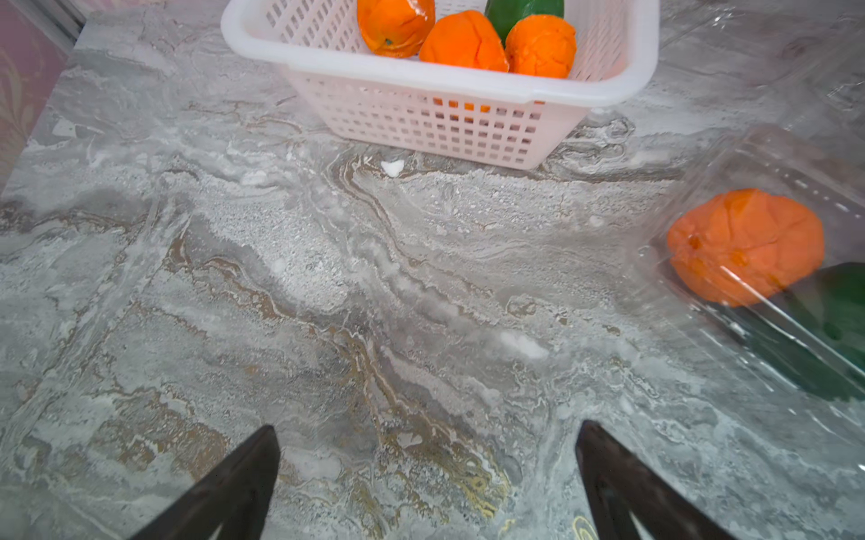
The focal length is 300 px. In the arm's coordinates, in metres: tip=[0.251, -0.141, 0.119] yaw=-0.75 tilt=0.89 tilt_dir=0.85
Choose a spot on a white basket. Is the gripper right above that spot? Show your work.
White basket: pixel (488, 117)
Spot straight below the gripper: (435, 423)
Gap right in the picture ~ 0.038 m
Gap up in the picture ~ 0.172 m
Picture right, in the arm's axes = (cos(yaw), sin(yaw)) = (cos(-0.75), sin(-0.75)) = (0.732, -0.682)
Picture up, in the arm's axes = (-sin(yaw), cos(yaw)) = (0.682, 0.732)
Move = gap right * picture right + gap up * picture up = 0.038 * (0.732, -0.682) + 0.172 * (0.682, 0.732) = (0.145, 0.100) m
Goal = tip + move = (0.251, -0.141) + (0.145, 0.100) = (0.396, -0.041) m
Distance to move = sqrt(0.145**2 + 0.100**2) = 0.176 m
Lined up (within 0.02 m)? 0.176 >= 0.02, so no
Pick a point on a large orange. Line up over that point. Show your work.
Large orange: pixel (464, 42)
Spot straight below the gripper: (435, 423)
Gap right in the picture ~ 0.026 m
Gap up in the picture ~ 0.242 m
Picture right, in the arm's axes = (cos(yaw), sin(yaw)) = (cos(-0.75), sin(-0.75)) = (0.732, -0.682)
Picture up, in the arm's axes = (-sin(yaw), cos(yaw)) = (0.682, 0.732)
Move = gap right * picture right + gap up * picture up = 0.026 * (0.732, -0.682) + 0.242 * (0.682, 0.732) = (0.184, 0.159) m
Goal = tip + move = (0.251, -0.141) + (0.184, 0.159) = (0.435, 0.018) m
Distance to move = sqrt(0.184**2 + 0.159**2) = 0.243 m
Lined up to begin with (within 0.02 m)? 0.243 >= 0.02, so no
